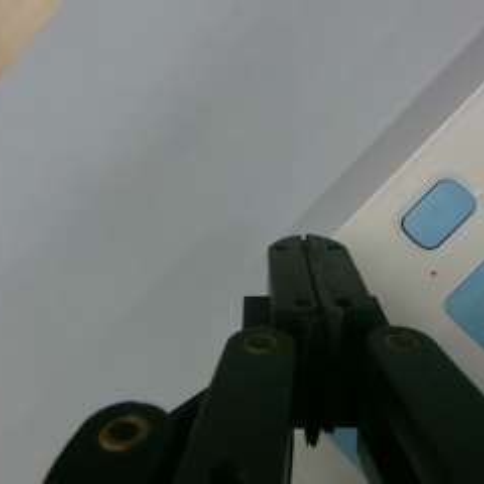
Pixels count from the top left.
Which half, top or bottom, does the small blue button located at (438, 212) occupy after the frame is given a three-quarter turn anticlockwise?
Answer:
bottom
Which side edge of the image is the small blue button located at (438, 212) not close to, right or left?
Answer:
left
